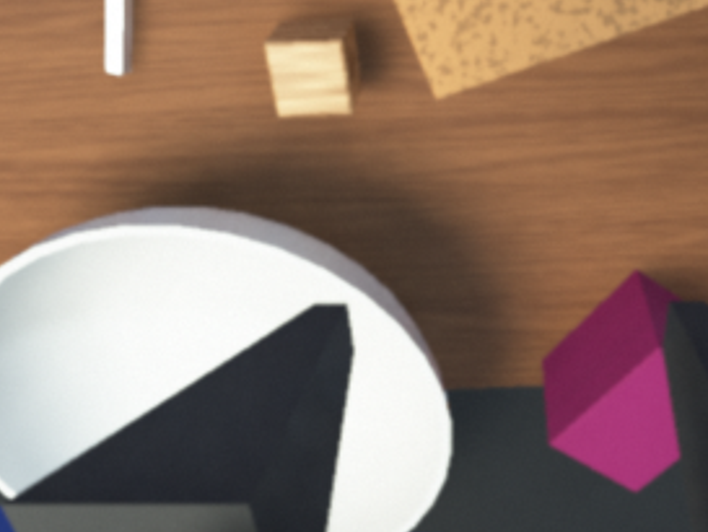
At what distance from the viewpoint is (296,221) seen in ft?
1.080

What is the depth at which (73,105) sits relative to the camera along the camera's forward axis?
31.5cm

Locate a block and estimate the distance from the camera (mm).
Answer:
(315, 68), 264 mm

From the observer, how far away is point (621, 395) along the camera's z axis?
28.7 cm

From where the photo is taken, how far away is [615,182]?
0.975ft

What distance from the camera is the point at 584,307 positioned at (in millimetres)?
332

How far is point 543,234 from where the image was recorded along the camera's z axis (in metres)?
0.315

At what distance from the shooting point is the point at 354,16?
27.8cm

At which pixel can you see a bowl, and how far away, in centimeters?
(169, 325), 36.4 centimeters
